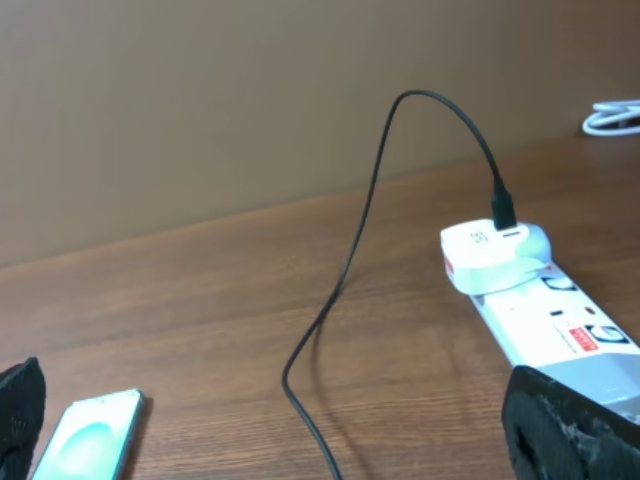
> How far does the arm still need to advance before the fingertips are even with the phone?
6.7 inches forward.
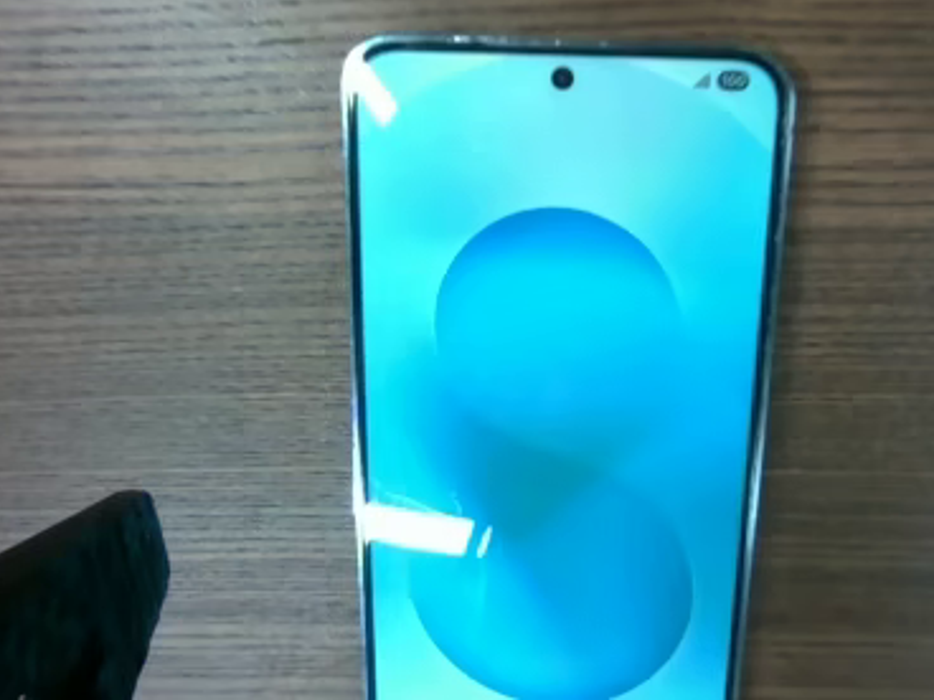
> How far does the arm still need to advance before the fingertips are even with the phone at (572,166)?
2.4 inches forward.
